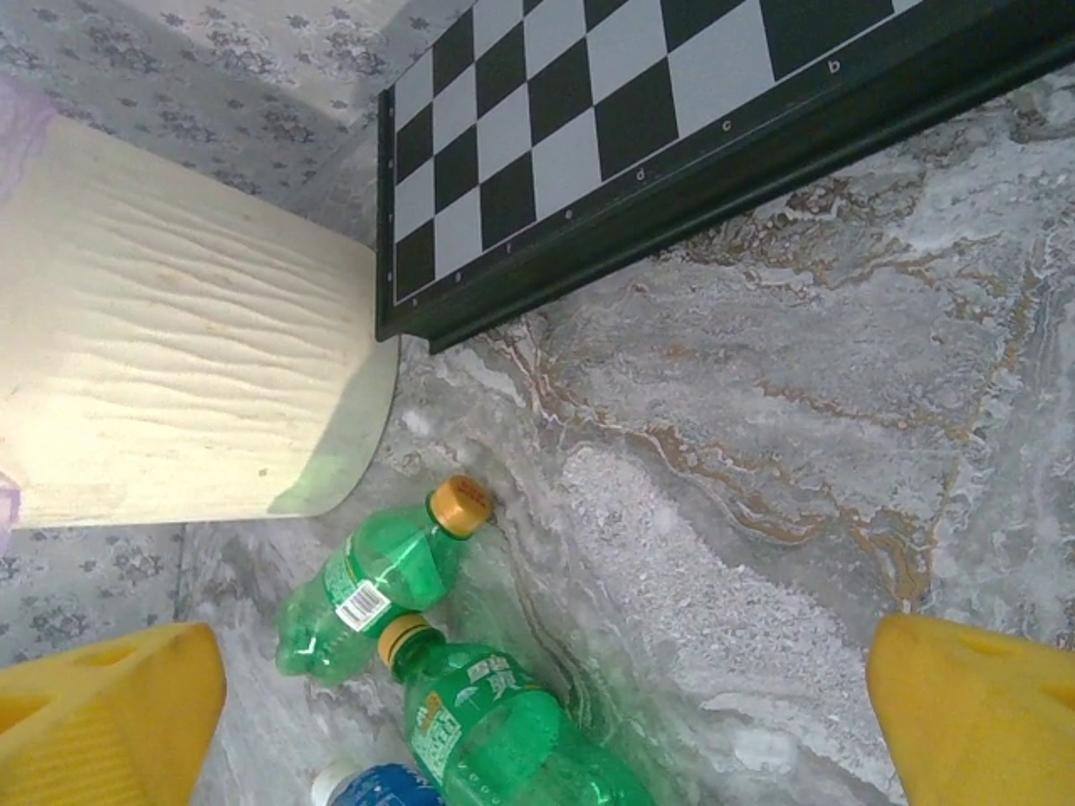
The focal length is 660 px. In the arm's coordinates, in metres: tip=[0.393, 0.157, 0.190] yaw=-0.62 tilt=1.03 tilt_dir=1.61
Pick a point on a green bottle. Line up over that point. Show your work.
Green bottle: at (393, 570)
Going straight down, the gripper lands at: (928, 617)
Error right in the picture ≈ -0.235 m
Error up in the picture ≈ 0.026 m
Picture right, in the arm's axes = (cos(yaw), sin(yaw)) = (cos(-0.62), sin(-0.62)) = (0.814, -0.581)
Picture up, in the arm's axes = (-sin(yaw), cos(yaw)) = (0.581, 0.814)
Move = error right × picture right + error up × picture up = -0.235 × (0.814, -0.581) + 0.026 × (0.581, 0.814) = (-0.176, 0.158) m
Goal = tip + move = (0.393, 0.157) + (-0.176, 0.158) = (0.217, 0.315) m
Distance to move = √((-0.176)² + 0.158²) = 0.237 m
Lined up already (within 0.02 m)? 0.237 ≥ 0.02, so no
